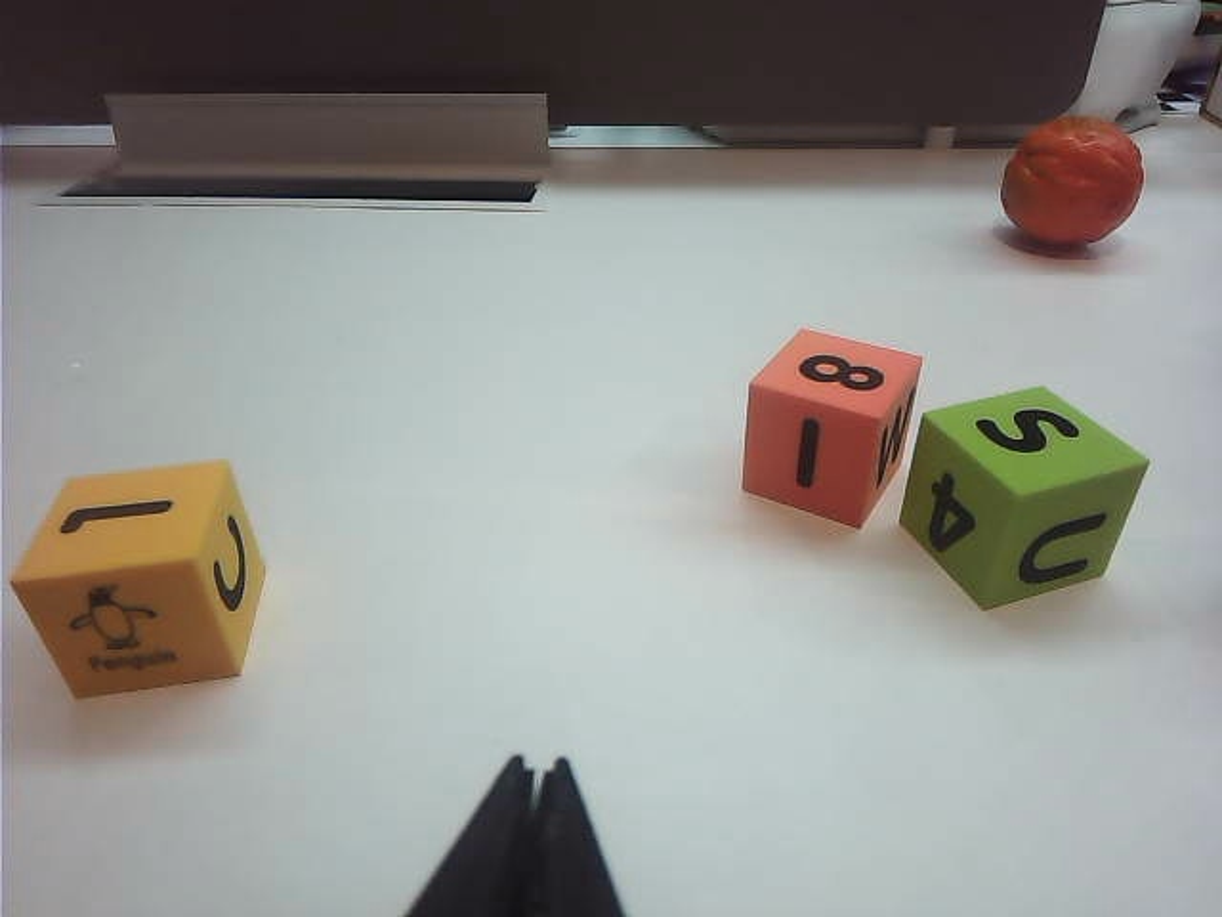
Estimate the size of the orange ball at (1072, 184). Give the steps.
Actual size ≈ 7.7 cm
Edge pixels: (1072, 115), (1072, 249)
Size in the image = 249 − 115 = 134 px
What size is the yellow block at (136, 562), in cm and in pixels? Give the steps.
Actual size ≈ 7.0 cm
Edge pixels: (124, 470), (153, 688)
Size in the image = √((153 − 124)² + (688 − 470)²) = 220 px
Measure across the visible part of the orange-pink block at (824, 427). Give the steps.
Actual size ≈ 7.1 cm
Edge pixels: (804, 511), (847, 338)
Size in the image = √((847 − 804)² + (511 − 338)²) = 178 px
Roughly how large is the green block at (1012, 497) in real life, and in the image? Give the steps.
Actual size ≈ 7.8 cm
Edge pixels: (971, 598), (1055, 395)
Size in the image = √((1055 − 971)² + (598 − 395)²) = 220 px
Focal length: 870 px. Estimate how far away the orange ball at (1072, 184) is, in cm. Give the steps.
Distance = focal length × actual size ÷ size in the image = 870 × 7.7 ÷ 134 = 50.0 cm
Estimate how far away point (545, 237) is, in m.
0.58
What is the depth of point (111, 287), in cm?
53.0
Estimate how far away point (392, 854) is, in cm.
22.7
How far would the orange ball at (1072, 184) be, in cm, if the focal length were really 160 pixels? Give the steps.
Distance = focal length × actual size ÷ size in the image = 160 × 7.7 ÷ 134 = 9.2 cm
